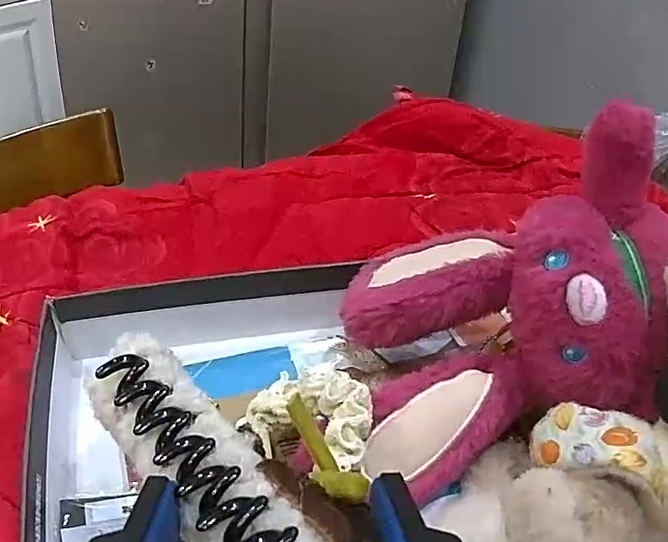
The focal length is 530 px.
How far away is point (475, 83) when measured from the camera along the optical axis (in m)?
1.232

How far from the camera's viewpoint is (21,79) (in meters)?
1.229

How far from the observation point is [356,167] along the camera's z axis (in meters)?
0.396

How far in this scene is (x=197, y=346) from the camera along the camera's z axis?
0.767 feet

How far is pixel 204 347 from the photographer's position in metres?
0.234

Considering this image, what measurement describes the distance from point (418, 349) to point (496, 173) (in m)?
0.236

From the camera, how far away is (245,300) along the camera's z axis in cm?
23.8

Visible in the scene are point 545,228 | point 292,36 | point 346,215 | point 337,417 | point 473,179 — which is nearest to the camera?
point 337,417

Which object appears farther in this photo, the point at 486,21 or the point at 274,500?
the point at 486,21

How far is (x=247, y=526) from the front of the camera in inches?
4.01

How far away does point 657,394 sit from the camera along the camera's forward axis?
5.46 inches

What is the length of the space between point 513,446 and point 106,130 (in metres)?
0.397

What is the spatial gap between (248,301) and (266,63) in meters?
0.966

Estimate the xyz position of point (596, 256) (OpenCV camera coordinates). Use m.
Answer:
(0.093, -0.008, 0.171)

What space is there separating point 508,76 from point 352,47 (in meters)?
0.358

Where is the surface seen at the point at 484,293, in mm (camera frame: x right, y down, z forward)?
(59, 8, 202)

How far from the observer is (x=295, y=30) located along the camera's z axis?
3.431ft

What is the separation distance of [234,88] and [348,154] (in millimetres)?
766

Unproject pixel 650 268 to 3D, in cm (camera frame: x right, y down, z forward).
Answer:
(11.1, -0.5, 16.2)

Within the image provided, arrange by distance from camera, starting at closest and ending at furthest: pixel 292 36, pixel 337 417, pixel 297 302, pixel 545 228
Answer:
pixel 337 417 < pixel 545 228 < pixel 297 302 < pixel 292 36

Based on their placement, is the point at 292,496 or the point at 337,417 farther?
the point at 337,417

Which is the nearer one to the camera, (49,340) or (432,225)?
(49,340)

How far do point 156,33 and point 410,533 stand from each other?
42.50 inches
